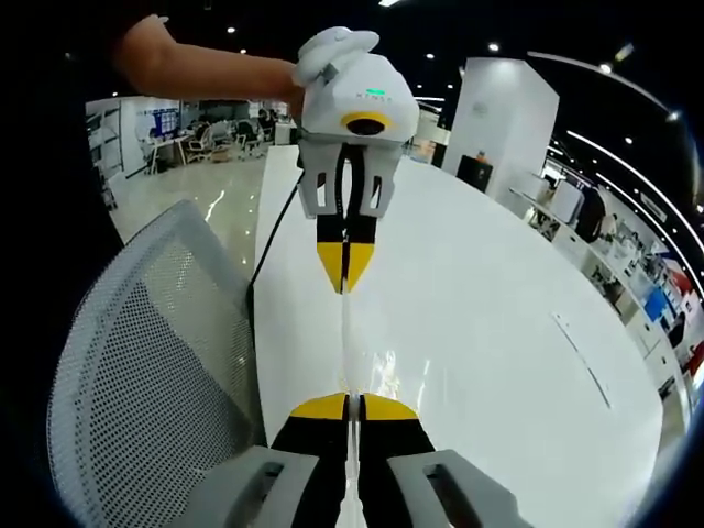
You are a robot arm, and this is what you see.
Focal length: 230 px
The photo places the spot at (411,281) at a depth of 396 mm.
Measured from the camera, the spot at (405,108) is 97 mm away.
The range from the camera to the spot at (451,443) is 192 mm.
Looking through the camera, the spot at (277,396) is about 215 mm away.
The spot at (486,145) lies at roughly 1839 mm from the camera.
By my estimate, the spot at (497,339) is 317 mm from the camera.
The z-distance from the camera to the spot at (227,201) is 2457 mm.
